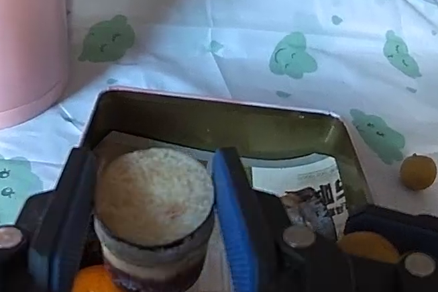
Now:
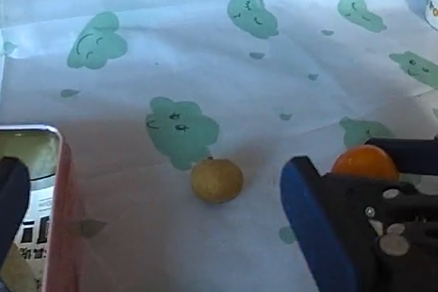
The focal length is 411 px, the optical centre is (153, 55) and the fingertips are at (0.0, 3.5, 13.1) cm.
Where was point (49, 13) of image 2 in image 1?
[251, 23]
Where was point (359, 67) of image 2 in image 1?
out of view
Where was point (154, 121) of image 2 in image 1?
[359, 126]
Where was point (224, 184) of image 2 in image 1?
[428, 174]
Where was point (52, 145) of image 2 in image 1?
[333, 129]
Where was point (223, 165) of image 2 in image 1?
[428, 161]
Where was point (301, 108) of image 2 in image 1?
out of view
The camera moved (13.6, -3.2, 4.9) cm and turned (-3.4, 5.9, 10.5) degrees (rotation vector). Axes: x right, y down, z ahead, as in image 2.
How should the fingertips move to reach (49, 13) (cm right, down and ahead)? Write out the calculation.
Same point in image 1: (251, 23)
Lens distortion: small
Without the rotation = (251, 23) rotated by (3.4, -5.9, -10.5) degrees = (198, -14)
Shift in x = 198 − 49 = 149 px
Pixels from centre = 198 − 153 = 45 px
Depth = (focal length × move right − pixels from centre × move ahead) ÷ shift = (411 × 13.6 − 45 × 4.9) ÷ 149 = (5589.6 − 220.5) ÷ 149 = 5369.1 ÷ 149 = 36.0 cm
Right of the camera ≈ -9.3 cm
Down from the camera ≈ -3.8 cm
Offset = (right, down, depth) − fingertips = (-9.3, -3.8, 36.0) − (0.0, 3.5, 13.1) = (-9.3, -7.3, 22.9) cm
Is that point where the fingertips would close? no
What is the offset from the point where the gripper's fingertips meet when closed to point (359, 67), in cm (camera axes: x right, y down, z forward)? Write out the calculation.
Same point in image 1: out of view, so can't triangulate
Estimated depth ≈ 30.5 cm
Right of the camera ≈ 16.8 cm
Down from the camera ≈ 0.9 cm
Offset = (right, down, depth) − fingertips = (16.8, 0.9, 30.5) − (0.0, 3.5, 13.1) = (16.8, -2.6, 17.4) cm
Is that point where the fingertips would close? no
